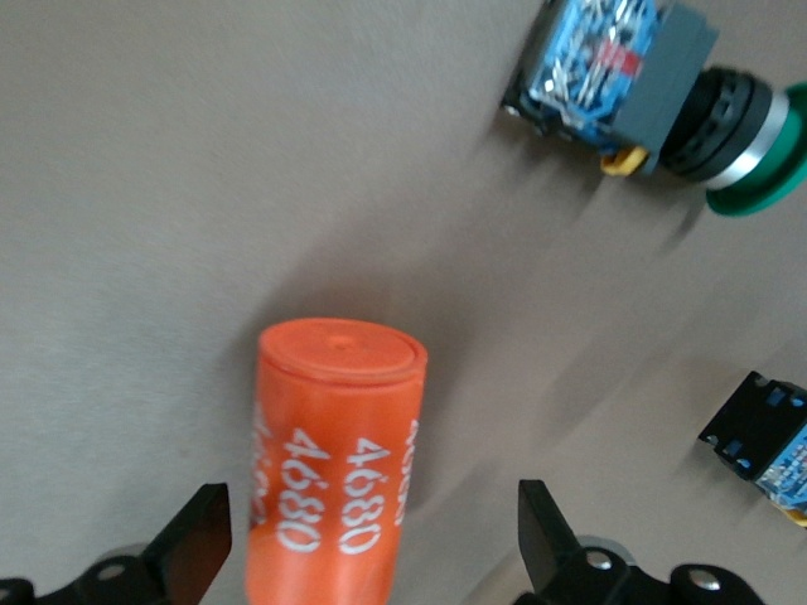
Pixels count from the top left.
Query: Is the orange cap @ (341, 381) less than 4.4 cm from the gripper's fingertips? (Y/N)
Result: N
